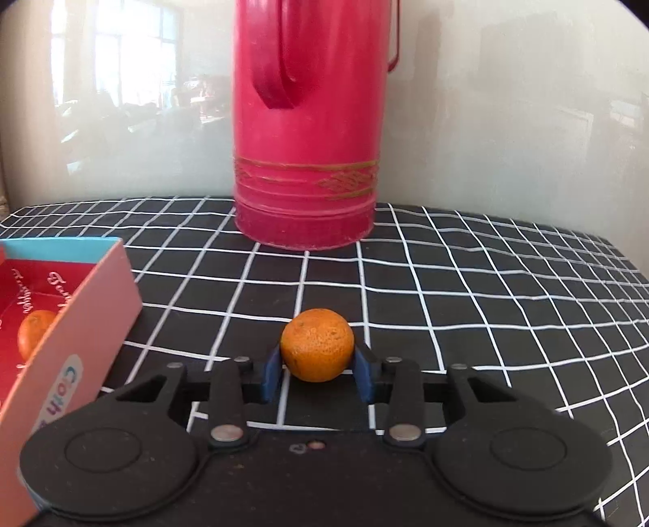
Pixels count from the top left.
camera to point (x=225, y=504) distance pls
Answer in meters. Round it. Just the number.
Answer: 0.04
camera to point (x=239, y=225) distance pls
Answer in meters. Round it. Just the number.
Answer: 0.28
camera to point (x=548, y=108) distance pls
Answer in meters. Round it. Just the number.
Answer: 0.28
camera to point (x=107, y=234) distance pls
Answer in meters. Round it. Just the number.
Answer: 0.27
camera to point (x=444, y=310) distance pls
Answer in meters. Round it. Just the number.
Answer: 0.21
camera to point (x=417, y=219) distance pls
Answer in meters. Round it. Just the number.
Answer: 0.33
